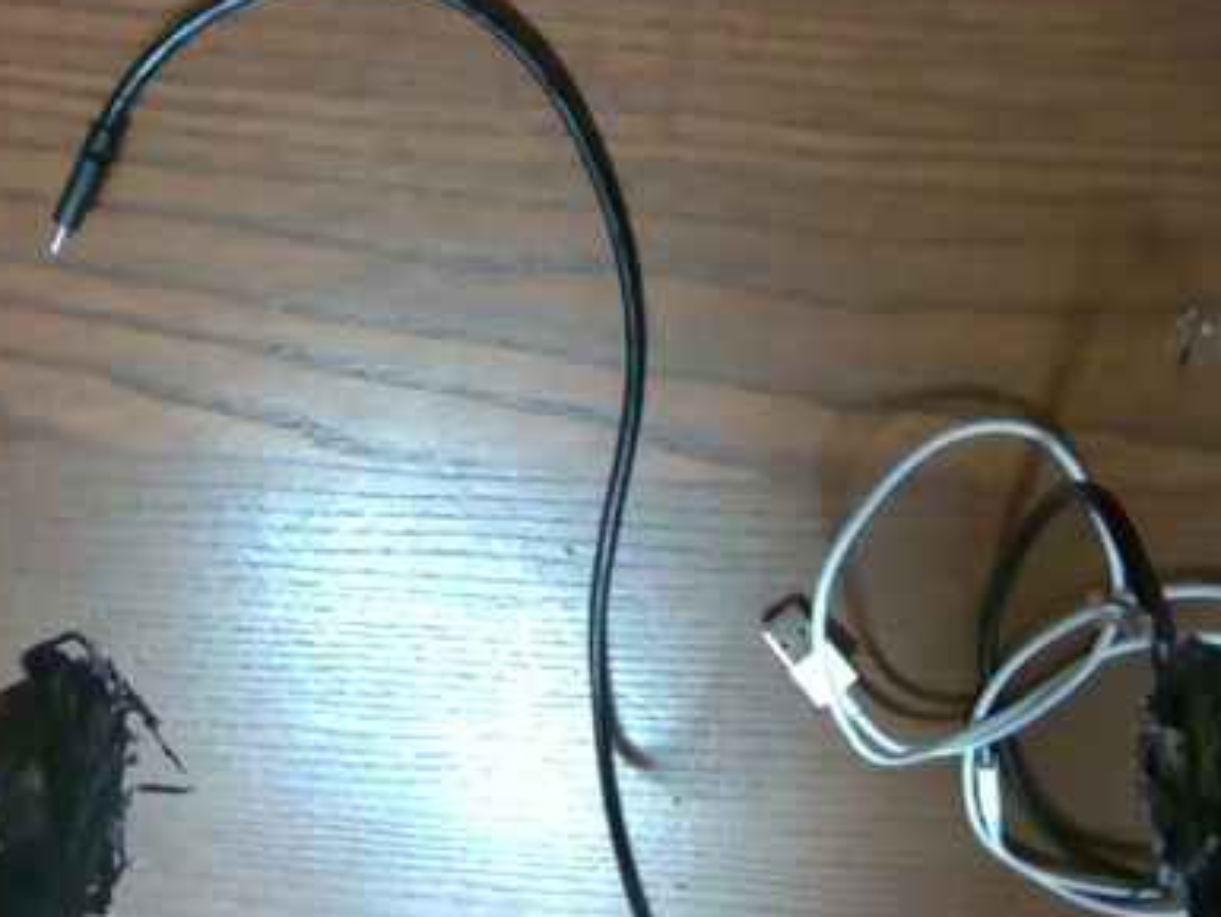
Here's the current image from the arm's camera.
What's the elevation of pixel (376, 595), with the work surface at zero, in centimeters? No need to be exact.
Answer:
0 centimeters
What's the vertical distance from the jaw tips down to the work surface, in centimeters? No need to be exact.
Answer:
16 centimeters
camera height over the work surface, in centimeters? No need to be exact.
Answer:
25 centimeters
